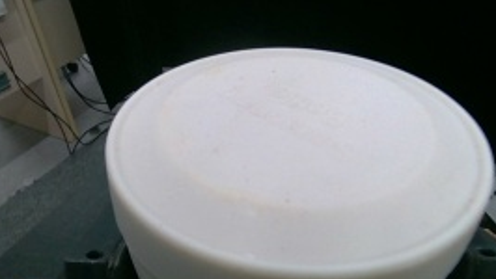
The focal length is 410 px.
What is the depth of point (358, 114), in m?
0.07
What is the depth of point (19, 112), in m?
1.97
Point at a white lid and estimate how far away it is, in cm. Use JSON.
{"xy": [297, 159], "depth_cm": 6.6}
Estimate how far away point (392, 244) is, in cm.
5.4
